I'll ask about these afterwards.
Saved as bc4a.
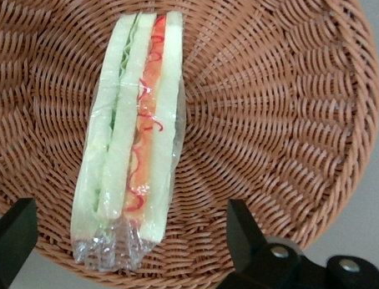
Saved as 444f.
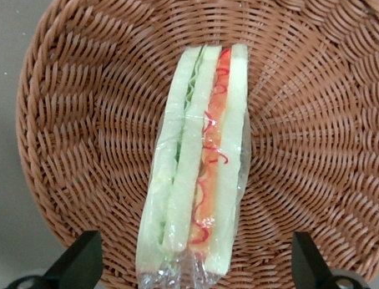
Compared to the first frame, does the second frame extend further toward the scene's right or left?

left

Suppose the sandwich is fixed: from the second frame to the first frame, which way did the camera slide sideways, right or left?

right

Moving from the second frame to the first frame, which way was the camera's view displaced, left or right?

right

